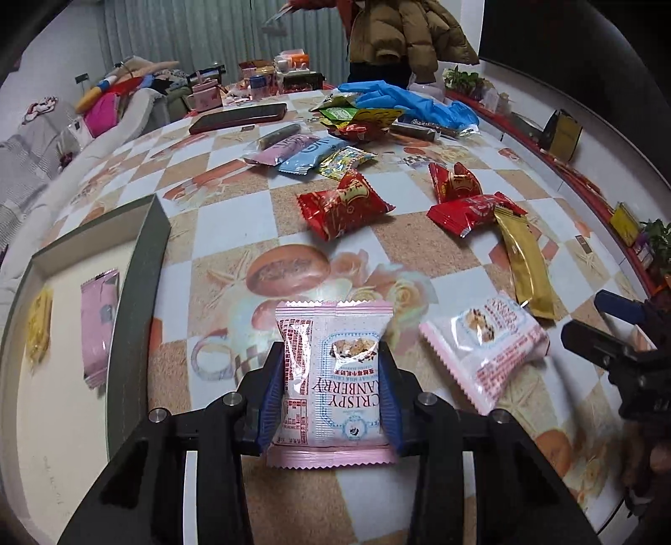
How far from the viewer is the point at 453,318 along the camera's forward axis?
0.122 metres

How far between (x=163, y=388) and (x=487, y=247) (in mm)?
234

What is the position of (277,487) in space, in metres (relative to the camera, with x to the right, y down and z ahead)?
(-0.023, 0.091, 0.088)

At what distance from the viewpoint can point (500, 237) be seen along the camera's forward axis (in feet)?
0.571

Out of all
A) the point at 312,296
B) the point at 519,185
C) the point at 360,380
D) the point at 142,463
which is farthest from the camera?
the point at 519,185

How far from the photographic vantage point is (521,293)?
0.139m

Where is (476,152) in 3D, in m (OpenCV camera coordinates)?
(0.197, -0.180, 0.270)

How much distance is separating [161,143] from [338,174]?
35.0cm

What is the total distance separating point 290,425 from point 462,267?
0.142 meters

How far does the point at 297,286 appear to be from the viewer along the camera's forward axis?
150 millimetres

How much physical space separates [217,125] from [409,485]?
470 mm

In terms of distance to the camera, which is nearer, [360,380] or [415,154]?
[360,380]

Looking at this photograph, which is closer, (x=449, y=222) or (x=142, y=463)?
(x=142, y=463)

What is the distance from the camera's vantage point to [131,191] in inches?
9.28

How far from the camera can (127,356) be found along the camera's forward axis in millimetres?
100

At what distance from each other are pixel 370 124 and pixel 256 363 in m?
0.268

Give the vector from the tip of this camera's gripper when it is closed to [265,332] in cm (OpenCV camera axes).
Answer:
(-3.4, -1.0, 0.3)

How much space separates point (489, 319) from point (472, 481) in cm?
8.5

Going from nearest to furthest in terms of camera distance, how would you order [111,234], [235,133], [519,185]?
[111,234], [519,185], [235,133]

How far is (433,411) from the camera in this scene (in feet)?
0.232

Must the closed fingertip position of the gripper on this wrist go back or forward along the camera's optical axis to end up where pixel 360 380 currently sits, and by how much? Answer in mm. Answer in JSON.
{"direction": "back", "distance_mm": 31}

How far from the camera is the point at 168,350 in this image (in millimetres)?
126

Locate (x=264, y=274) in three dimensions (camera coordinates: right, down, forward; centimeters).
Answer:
(-4.0, -0.7, 15.6)

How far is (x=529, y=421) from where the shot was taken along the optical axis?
0.316 ft

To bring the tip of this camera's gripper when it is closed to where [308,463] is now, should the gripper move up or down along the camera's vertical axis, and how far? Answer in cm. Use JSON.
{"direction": "down", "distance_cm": 3.9}

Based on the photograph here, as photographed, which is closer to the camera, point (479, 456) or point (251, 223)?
point (479, 456)

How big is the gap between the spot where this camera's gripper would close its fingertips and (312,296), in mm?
35
